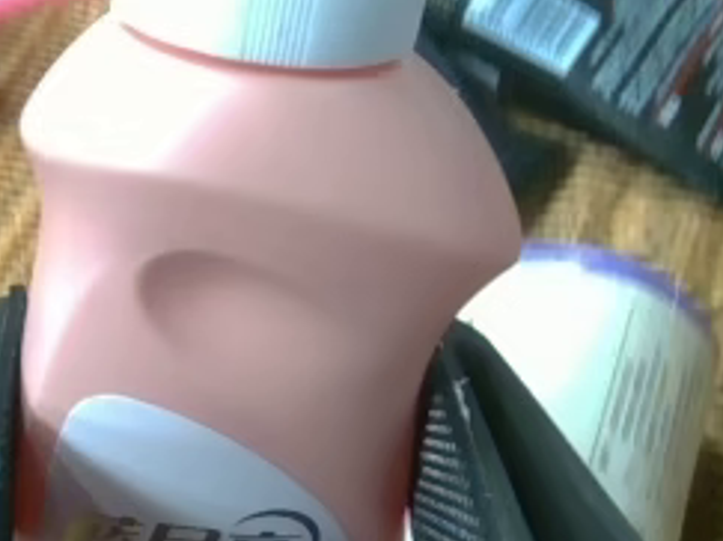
the small pink bottle at pixel (248, 307) distance from viewpoint: 8.7cm.
camera depth of the surface at (346, 506): 9.9cm.
the surface at (709, 251) z distance from camera: 30.5cm.
the surface at (435, 313) depth estimate: 9.6cm.
more remote of the surface at (554, 153) and the surface at (111, 497): The surface at (554, 153).
camera-to-surface at (185, 102) distance: 8.3cm.
camera depth of the surface at (221, 221): 8.3cm.
